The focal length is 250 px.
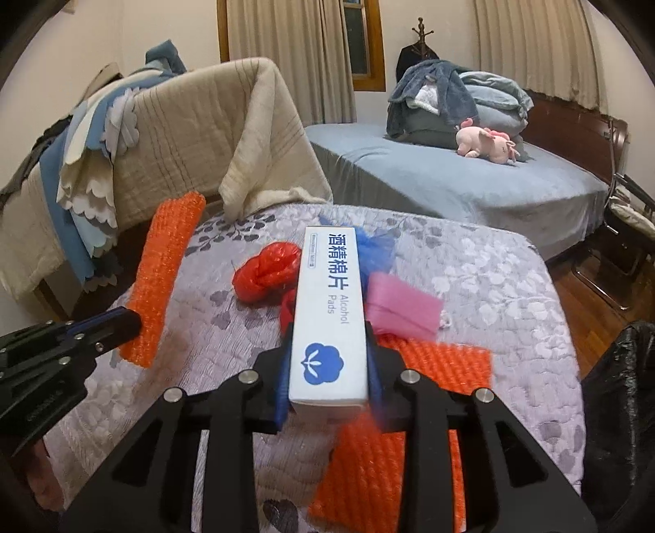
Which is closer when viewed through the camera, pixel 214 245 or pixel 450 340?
pixel 450 340

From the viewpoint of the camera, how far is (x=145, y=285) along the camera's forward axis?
0.135m

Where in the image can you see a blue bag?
(374,246)

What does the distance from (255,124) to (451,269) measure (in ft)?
1.225

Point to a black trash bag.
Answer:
(618,418)

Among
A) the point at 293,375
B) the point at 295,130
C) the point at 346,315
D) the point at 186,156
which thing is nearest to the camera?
the point at 293,375

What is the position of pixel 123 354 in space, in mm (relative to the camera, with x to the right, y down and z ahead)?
(-135, 56, 116)

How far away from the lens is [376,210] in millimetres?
390

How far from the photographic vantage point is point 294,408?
8.3cm

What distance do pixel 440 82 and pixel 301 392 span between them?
1451 mm

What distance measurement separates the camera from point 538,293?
0.220 metres

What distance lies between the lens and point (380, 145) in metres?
1.065

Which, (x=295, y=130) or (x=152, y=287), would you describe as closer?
(x=152, y=287)

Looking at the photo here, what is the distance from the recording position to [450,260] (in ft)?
0.947

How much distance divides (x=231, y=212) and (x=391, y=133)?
1.238 metres

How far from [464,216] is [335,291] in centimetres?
53.0

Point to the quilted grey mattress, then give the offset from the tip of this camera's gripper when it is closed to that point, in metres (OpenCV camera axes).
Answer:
(470, 262), offset (0.178, -0.045, 0.153)

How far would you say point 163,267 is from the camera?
142 millimetres

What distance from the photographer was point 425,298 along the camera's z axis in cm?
19.3

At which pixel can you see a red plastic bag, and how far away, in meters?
[266, 275], 0.230 meters

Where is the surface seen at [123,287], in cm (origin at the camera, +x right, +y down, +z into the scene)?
(-48.3, 4.3, 44.0)
